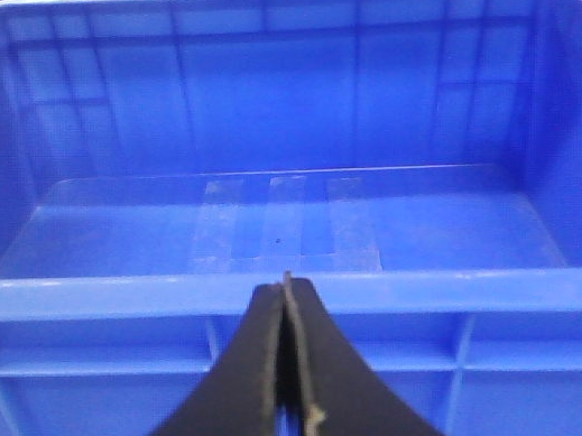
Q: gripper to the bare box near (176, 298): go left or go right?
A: left
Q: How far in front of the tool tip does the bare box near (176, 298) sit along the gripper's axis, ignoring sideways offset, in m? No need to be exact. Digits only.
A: 0.03
